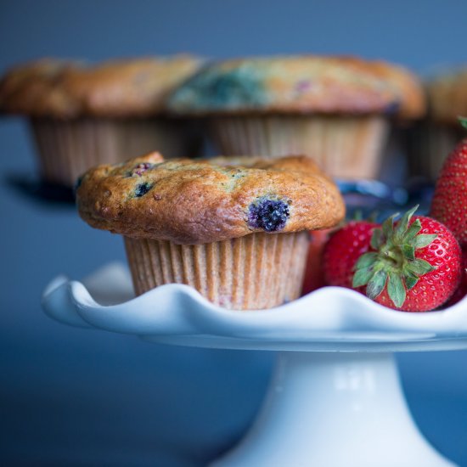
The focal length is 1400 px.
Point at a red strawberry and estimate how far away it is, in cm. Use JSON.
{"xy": [410, 264], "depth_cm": 43.6}
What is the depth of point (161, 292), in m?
0.423
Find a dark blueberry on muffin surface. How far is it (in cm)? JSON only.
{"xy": [268, 215], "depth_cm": 43.5}
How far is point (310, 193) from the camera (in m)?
0.443
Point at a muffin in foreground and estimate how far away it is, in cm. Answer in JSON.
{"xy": [214, 222], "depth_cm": 43.2}
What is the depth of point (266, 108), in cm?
55.1
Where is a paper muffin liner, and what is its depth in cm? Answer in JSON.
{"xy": [225, 268], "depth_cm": 45.7}
